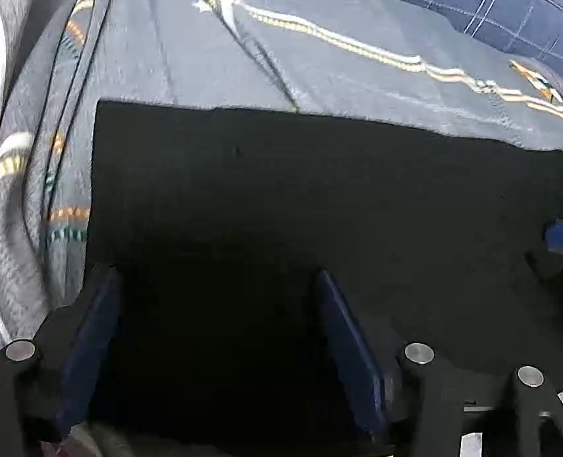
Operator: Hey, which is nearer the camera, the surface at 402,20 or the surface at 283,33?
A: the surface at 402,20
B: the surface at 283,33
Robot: B
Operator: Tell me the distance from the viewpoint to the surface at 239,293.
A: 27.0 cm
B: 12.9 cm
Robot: B
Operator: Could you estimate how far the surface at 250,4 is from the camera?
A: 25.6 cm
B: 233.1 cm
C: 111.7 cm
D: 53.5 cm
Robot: A
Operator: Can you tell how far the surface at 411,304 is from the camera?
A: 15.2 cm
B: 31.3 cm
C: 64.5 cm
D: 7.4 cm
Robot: A
